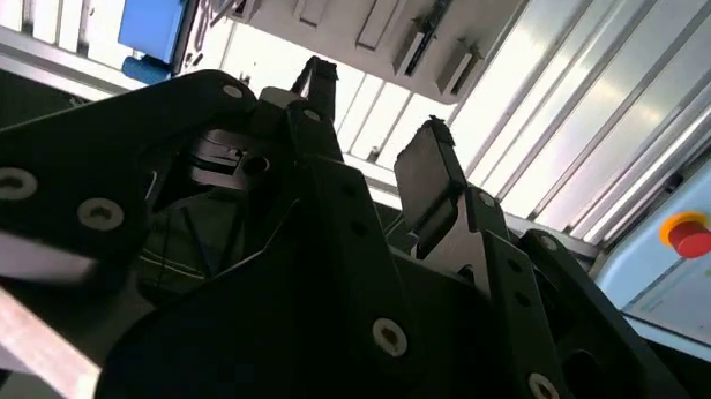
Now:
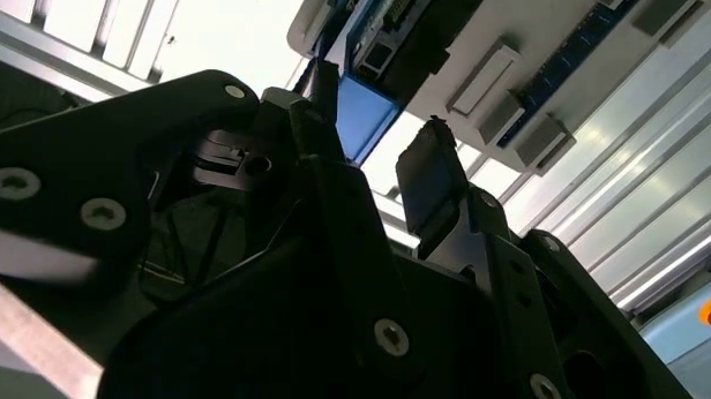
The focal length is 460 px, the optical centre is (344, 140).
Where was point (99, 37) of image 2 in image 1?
[26, 17]
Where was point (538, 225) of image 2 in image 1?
[482, 158]
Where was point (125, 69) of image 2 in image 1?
[55, 45]
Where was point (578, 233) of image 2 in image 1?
[525, 164]
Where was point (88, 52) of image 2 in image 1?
[19, 32]
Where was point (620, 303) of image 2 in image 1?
[587, 236]
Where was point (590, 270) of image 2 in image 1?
[547, 202]
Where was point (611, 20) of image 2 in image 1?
out of view
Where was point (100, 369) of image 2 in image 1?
on the gripper
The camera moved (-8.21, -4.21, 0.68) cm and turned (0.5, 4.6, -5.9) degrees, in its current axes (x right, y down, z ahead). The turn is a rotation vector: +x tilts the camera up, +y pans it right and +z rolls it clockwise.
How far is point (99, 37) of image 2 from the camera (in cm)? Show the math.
Match in image 1: (26, 17)
Lens distortion: small
With the camera's turn undone = (26, 17) rotated by (-0.5, -4.6, 5.9) degrees = (-15, -22)
Parallax in x = -15 - 99 = -114 px
Pixels from centre = -15 - 344 = -359 px
Depth = (focal length · move right - pixels from centre · move ahead) / parallax = (460 · (-8.21) - (-359) · 0.68) / (-114) = (-3776.6 - (-244.12)) / (-114) = -3532.48 / (-114) = 31.0 cm
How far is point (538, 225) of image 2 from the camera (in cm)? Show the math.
Match in image 1: (482, 158)
Lens distortion: small
With the camera's turn undone = (482, 158) rotated by (-0.5, -4.6, 5.9) degrees = (440, 174)
Parallax in x = 440 - 538 = -98 px
Pixels from centre = 440 - 344 = 96 px
Depth = (focal length · move right - pixels from centre · move ahead) / parallax = (460 · (-8.21) - 96 · 0.68) / (-98) = (-3776.6 - 65.28) / (-98) = -3841.88 / (-98) = 39.2 cm
